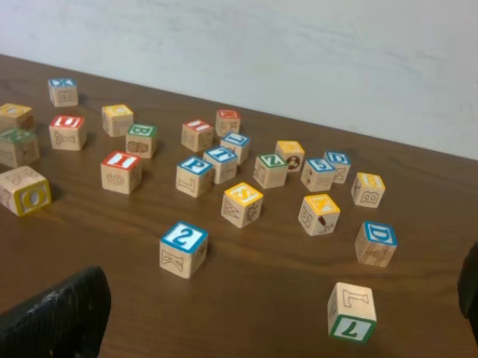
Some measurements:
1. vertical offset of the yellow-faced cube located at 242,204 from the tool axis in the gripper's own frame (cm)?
Down by 10.3cm.
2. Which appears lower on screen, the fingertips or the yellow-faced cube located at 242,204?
The fingertips.
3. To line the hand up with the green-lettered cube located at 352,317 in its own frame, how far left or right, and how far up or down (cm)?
Right by 5.3cm and down by 13.9cm.
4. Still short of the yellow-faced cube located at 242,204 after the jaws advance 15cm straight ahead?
Yes.
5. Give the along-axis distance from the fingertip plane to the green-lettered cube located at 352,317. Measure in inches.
4.7in.
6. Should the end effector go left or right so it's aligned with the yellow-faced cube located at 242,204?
Left.
